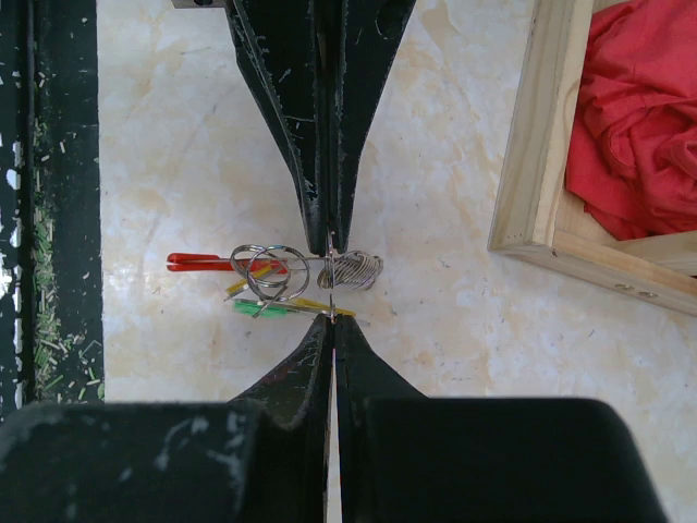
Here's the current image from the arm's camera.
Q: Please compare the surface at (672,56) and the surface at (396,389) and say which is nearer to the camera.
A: surface at (396,389)
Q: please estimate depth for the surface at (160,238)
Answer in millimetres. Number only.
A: 268
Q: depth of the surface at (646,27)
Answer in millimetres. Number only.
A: 302
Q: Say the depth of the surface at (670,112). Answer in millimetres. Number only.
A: 299
